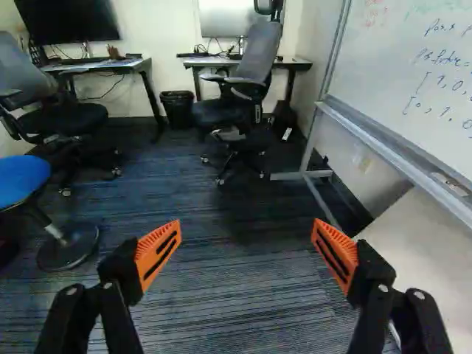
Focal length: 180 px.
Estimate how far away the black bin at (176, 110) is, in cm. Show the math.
Real size ≈ 44.0 cm
Edge pixels: (176, 91), (176, 129)
Size in the image = 129 − 91 = 38 px
Depth = focal length × real size ÷ size in the image = 180 × 44.0 ÷ 38 = 208.4 cm
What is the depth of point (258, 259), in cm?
101.2
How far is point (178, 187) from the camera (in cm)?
145.1
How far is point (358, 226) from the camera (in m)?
1.175
